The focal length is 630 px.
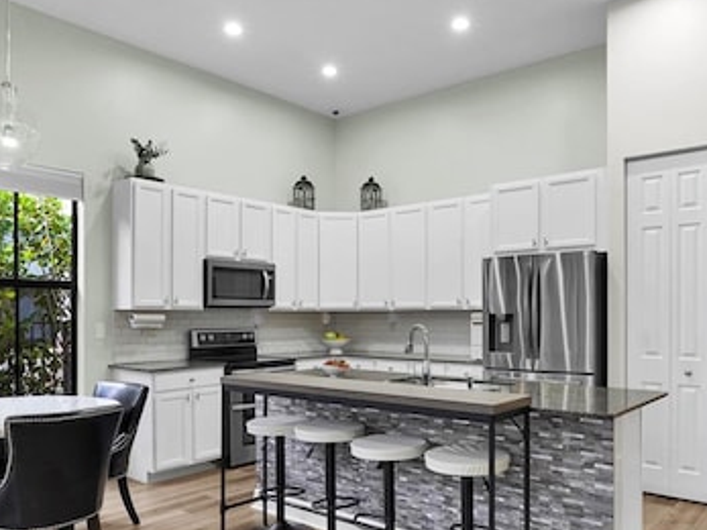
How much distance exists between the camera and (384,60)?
219 inches

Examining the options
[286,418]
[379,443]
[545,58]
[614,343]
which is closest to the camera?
[379,443]

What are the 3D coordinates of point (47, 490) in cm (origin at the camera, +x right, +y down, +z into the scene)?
(-137, 101, 278)

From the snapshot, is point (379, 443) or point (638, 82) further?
point (638, 82)

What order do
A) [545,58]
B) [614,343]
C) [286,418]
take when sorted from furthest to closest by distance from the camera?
1. [545,58]
2. [614,343]
3. [286,418]

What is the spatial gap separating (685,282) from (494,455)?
236 centimetres

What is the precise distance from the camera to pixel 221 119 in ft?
19.4

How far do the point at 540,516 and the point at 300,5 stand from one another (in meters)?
3.71

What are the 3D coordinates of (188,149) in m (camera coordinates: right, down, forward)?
(-1.45, -1.00, 5.65)

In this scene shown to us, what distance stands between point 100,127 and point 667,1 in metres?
4.21

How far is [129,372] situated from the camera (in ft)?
15.8

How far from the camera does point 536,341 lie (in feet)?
14.8

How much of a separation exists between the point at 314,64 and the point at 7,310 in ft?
10.5

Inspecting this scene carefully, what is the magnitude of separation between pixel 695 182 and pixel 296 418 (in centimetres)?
297

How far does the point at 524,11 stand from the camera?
467 centimetres

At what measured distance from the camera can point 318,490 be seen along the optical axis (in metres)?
3.70

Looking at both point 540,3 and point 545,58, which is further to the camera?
point 545,58

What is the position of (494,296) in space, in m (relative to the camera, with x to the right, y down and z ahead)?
(1.09, 0.25, 4.79)

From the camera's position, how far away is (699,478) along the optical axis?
3927 mm

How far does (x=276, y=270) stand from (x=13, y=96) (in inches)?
110

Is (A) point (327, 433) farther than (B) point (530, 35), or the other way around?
(B) point (530, 35)

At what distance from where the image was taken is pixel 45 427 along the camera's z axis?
2736 millimetres

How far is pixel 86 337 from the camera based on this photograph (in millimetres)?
4823
